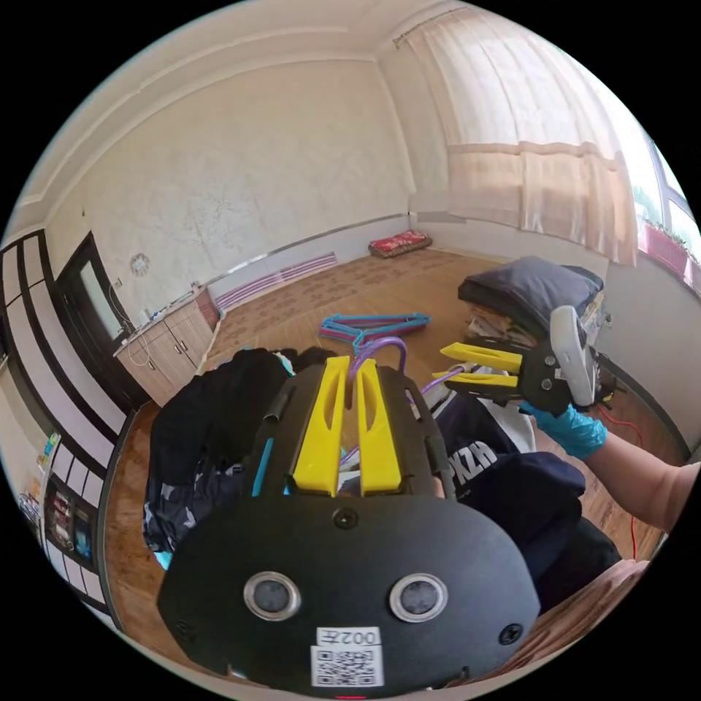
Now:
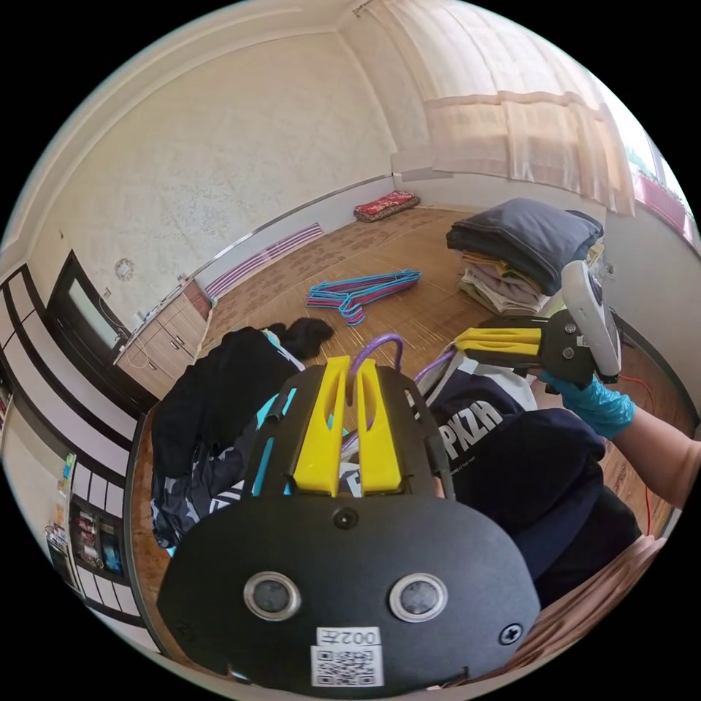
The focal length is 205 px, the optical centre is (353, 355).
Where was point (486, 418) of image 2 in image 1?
[483, 457]
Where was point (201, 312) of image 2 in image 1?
[208, 322]
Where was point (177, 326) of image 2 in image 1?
[183, 331]
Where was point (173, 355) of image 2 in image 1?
[175, 360]
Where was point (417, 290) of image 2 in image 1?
[425, 334]
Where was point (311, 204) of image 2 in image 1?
[329, 234]
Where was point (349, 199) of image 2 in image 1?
[366, 233]
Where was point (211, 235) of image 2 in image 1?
[229, 248]
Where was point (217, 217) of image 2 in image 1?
[238, 232]
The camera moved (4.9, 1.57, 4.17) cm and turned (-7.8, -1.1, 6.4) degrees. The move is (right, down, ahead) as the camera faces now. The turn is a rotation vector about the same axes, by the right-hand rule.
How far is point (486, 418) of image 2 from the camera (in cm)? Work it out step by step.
In image 1: (483, 457)
Lens distortion: too large to triangulate
Depth ≈ 30.7 cm
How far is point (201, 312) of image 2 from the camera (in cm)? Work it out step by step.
In image 1: (208, 322)
Lens distortion: too large to triangulate
Depth ≈ 148.6 cm
